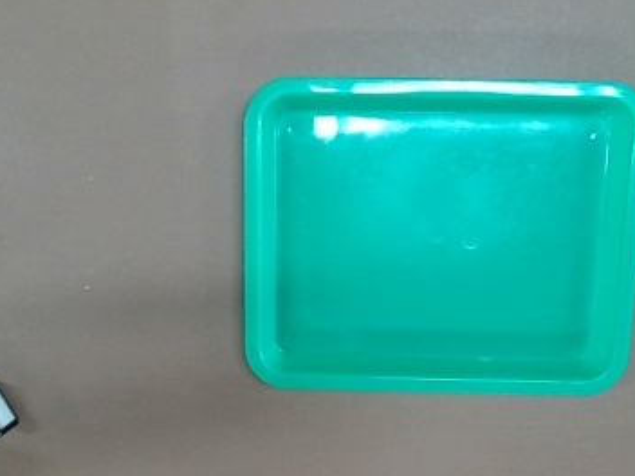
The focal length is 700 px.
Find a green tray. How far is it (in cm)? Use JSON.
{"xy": [444, 228], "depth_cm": 61.0}
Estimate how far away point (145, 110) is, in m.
0.60
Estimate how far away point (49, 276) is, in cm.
63.2
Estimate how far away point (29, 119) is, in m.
0.60
